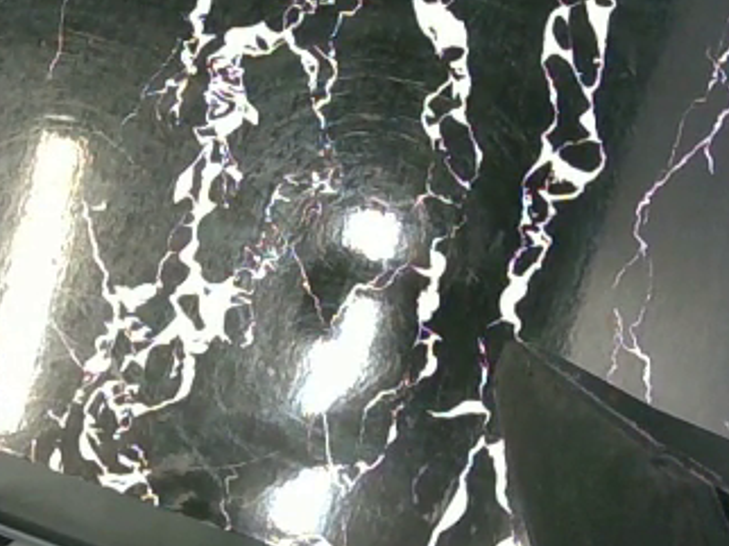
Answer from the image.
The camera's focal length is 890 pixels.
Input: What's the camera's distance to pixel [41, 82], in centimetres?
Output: 38.5 cm.
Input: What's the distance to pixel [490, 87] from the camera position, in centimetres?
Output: 37.1 cm.
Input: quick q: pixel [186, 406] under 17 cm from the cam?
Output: No.
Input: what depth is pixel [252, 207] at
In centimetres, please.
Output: 38.1 cm.
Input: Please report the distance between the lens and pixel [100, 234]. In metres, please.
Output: 0.386 m.
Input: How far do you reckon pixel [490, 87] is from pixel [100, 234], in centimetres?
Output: 17.9 cm.
